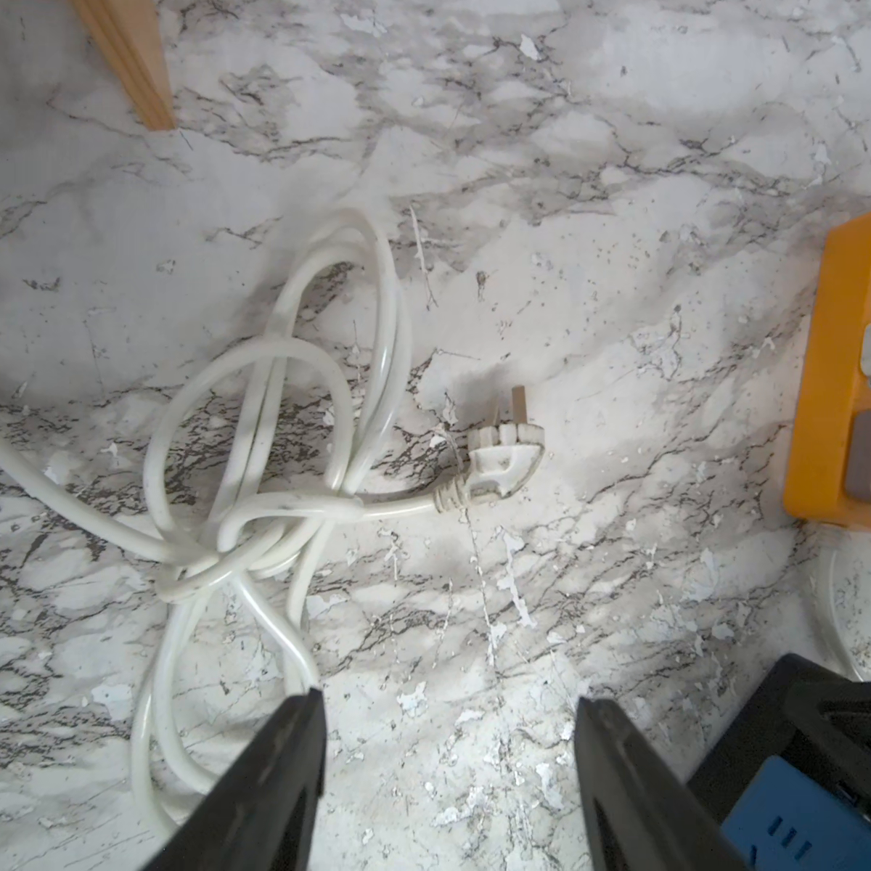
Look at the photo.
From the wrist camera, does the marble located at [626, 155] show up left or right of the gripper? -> Compared with the jaws, the marble located at [626, 155] is off to the right.
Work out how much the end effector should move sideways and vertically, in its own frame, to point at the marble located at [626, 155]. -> The in-plane displacement from the gripper axis to the marble located at [626, 155] amounts to 97 mm right and 99 mm up.
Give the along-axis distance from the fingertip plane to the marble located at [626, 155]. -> Moving straight along its axis, the tool tip reaches the level of the marble located at [626, 155] after 236 mm.
